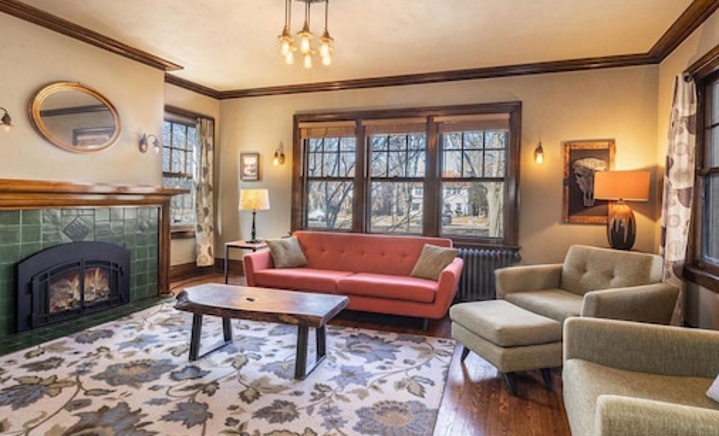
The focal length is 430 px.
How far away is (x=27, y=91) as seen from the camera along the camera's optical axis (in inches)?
146

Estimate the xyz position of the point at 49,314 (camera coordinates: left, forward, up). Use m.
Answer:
(2.69, 3.81, -0.85)

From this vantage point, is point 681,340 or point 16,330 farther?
point 16,330

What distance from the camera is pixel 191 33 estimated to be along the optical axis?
13.2 ft

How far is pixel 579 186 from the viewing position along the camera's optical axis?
446cm

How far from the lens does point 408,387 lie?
8.82 feet

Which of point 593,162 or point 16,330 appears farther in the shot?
point 593,162

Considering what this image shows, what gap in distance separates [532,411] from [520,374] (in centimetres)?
56

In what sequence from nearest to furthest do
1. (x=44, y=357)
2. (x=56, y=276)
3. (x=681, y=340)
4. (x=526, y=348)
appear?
(x=681, y=340), (x=526, y=348), (x=44, y=357), (x=56, y=276)

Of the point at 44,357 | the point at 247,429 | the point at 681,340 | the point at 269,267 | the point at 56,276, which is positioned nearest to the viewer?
the point at 681,340

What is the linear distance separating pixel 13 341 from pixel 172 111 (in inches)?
123

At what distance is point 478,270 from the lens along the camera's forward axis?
4743mm

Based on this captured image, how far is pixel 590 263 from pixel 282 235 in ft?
12.5

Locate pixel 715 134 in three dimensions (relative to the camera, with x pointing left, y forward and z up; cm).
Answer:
(-269, 316, 63)

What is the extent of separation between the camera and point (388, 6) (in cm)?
335

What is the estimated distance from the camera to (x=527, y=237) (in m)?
4.68

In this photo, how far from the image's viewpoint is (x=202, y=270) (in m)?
6.14

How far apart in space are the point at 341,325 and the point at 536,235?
92.9 inches

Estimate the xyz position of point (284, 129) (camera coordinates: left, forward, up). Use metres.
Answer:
(0.99, 5.85, 1.17)

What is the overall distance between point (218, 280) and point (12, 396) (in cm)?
336

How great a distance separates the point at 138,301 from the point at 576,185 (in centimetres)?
484

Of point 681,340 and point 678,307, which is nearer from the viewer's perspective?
point 681,340

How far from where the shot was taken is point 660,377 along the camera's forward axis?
1803 millimetres
